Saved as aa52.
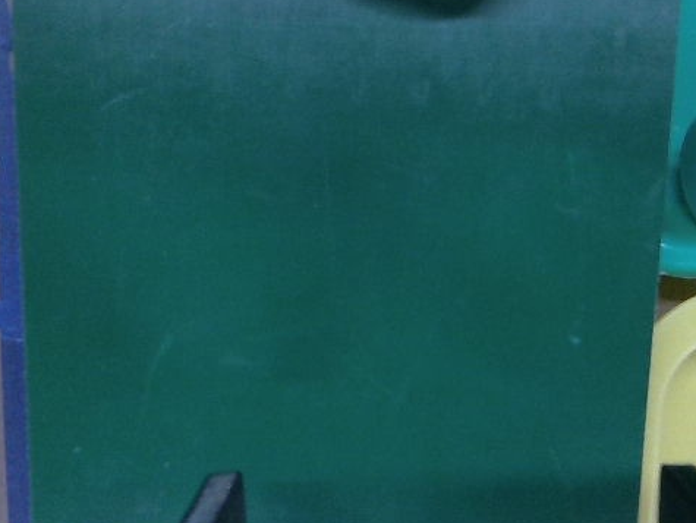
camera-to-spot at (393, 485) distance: 16.8 centimetres.
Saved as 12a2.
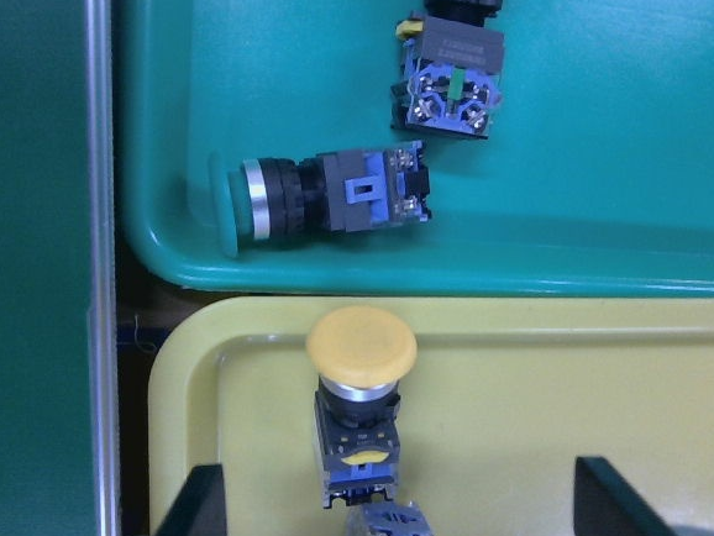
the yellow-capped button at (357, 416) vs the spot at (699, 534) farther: The spot at (699, 534).
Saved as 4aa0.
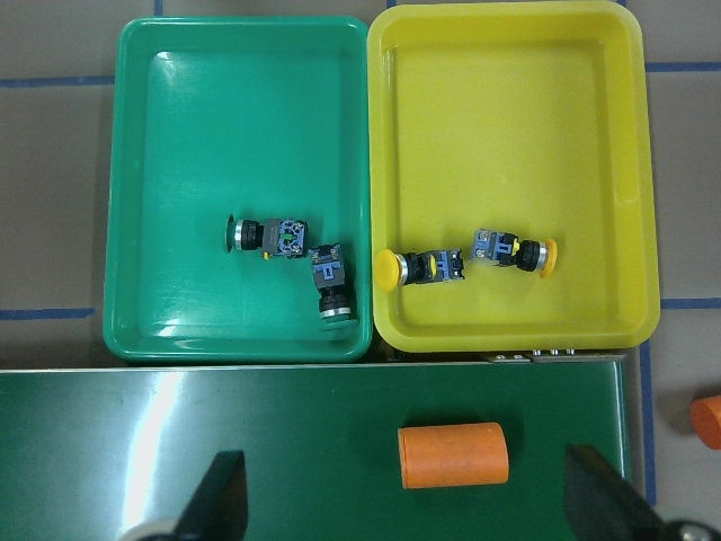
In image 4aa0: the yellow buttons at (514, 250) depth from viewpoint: 47.6 centimetres.
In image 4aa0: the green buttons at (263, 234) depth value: 48.9 centimetres.
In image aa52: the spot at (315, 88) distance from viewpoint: 15.5 centimetres.
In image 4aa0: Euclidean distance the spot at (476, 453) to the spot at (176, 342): 29.6 centimetres.
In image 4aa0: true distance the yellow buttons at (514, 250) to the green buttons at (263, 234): 23.1 centimetres.
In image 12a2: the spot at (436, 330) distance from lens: 22.5 centimetres.
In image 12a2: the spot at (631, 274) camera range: 25.1 centimetres.
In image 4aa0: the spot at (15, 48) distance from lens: 53.7 centimetres.
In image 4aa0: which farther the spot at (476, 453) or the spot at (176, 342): The spot at (176, 342).
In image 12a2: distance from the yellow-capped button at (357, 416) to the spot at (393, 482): 3.9 centimetres.
